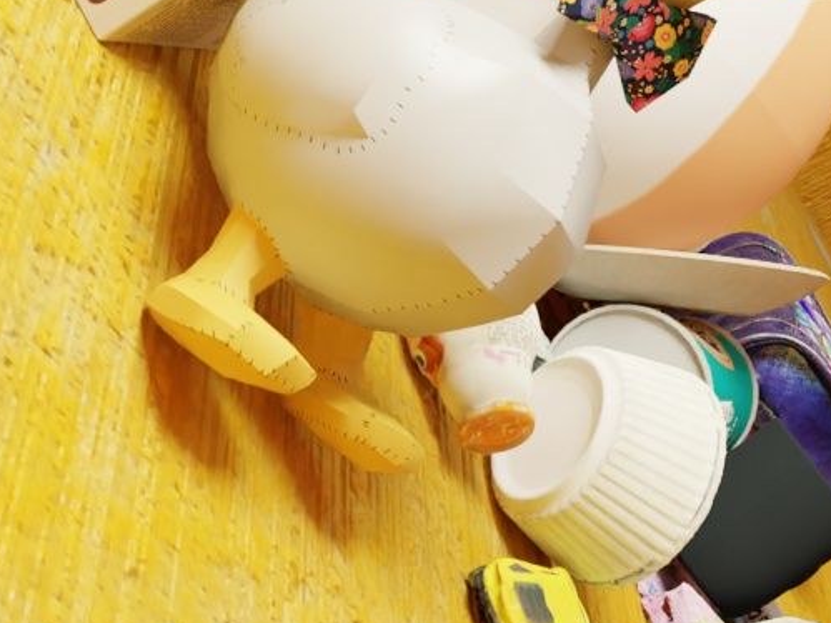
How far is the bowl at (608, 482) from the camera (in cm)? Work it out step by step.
Edges: (683, 370), (574, 580)
True span: about 11.2 cm
Span in the image = sqrt((683 - 574)^2 + (580 - 370)^2) = 237 px
Focal length: about 1530 px
Depth = focal length * true span / span in the image = 1530 * 11.2 / 237 = 72.3 cm
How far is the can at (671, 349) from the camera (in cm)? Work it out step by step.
Edges: (566, 324), (756, 419)
True span: about 12.5 cm
Span in the image = sqrt((756 - 566)^2 + (419 - 324)^2) = 212 px
Depth = focal length * true span / span in the image = 1530 * 12.5 / 212 = 90.2 cm
